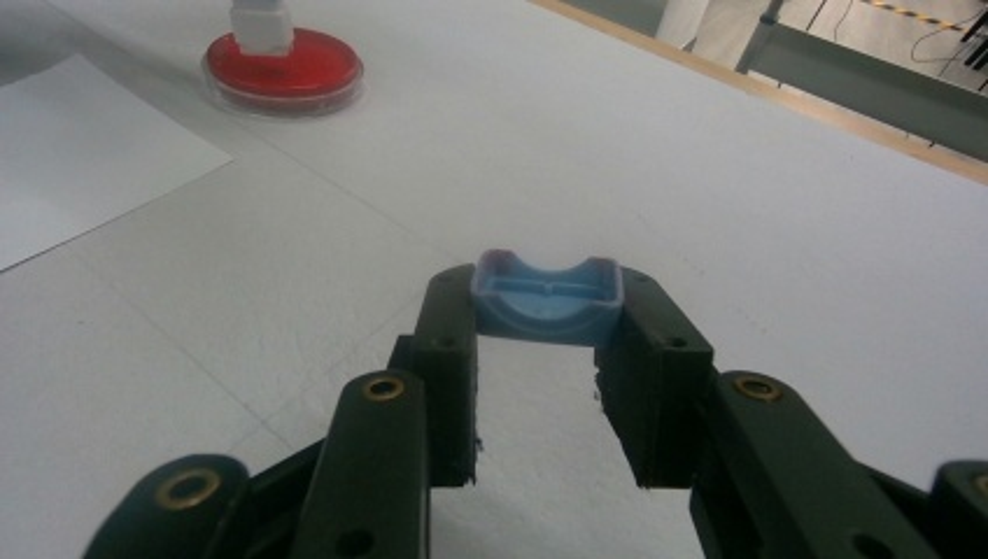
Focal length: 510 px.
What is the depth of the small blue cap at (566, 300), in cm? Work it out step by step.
Real size ~ 2.7 cm
Edges: (472, 292), (621, 305)
Apparent size = sqrt((621 - 472)**2 + (305 - 292)**2) = 150 px
Distance from the camera = focal length * real size / apparent size = 510 * 2.7 / 150 = 9.2 cm
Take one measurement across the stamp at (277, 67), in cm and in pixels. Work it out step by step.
Real size ~ 7.5 cm
Edges: (223, 36), (344, 106)
Apparent size = sqrt((344 - 223)**2 + (106 - 36)**2) = 140 px
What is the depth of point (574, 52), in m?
0.371
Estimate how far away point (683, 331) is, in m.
0.079
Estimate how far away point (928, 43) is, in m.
1.873
